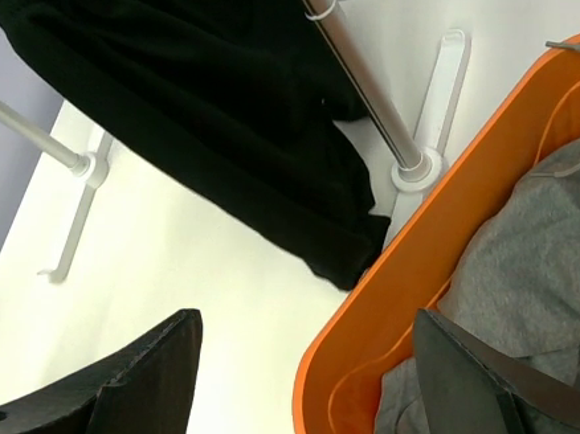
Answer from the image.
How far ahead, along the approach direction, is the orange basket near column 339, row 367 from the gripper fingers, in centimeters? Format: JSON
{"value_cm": 10.2}

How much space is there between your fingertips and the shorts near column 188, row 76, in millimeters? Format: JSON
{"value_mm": 288}

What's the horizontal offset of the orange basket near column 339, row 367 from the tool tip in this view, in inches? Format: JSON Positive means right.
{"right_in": 0.9}

